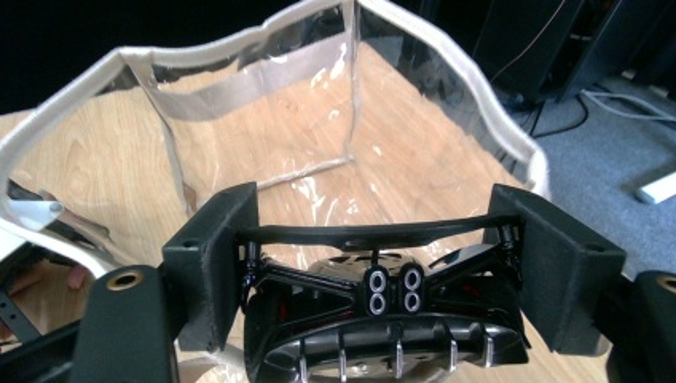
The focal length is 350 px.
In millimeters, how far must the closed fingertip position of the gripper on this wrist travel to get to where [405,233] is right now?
33

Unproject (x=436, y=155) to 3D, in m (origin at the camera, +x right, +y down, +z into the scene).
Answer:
(0.127, -0.046, 0.448)

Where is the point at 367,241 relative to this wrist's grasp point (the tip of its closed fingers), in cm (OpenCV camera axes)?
(-0.2, 0.5, -3.1)

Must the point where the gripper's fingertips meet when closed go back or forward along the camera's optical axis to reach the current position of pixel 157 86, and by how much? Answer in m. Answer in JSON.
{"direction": "forward", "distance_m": 0.112}

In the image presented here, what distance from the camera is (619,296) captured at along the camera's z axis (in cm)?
6.8

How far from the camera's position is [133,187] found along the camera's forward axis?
40.0cm

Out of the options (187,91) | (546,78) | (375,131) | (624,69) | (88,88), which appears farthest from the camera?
(624,69)

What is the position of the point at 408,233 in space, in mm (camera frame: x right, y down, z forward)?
(17, 10, 81)

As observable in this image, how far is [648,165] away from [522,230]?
6.039ft

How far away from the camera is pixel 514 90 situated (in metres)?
1.628

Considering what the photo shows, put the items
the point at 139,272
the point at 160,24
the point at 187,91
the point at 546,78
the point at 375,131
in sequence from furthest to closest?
the point at 546,78 → the point at 160,24 → the point at 375,131 → the point at 187,91 → the point at 139,272

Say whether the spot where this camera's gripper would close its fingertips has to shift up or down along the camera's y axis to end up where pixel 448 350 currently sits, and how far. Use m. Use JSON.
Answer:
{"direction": "down", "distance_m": 0.029}

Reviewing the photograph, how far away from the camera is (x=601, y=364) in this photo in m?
0.282

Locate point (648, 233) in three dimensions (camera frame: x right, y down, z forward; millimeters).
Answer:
(1087, 149, 1204)

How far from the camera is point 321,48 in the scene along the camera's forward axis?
0.317 metres

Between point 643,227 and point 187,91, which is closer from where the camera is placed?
point 187,91

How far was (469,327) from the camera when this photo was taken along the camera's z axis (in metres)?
0.077

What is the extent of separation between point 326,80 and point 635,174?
4.885 ft

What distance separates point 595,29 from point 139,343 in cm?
190.6

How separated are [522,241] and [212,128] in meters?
0.454

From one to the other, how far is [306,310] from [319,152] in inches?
14.66

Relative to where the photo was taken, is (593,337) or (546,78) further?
(546,78)

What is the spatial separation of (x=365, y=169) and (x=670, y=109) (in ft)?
6.555

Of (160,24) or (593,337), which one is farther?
(160,24)

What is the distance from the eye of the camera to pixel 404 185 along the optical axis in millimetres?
411

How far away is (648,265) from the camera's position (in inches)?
44.22

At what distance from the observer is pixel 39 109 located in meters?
0.179
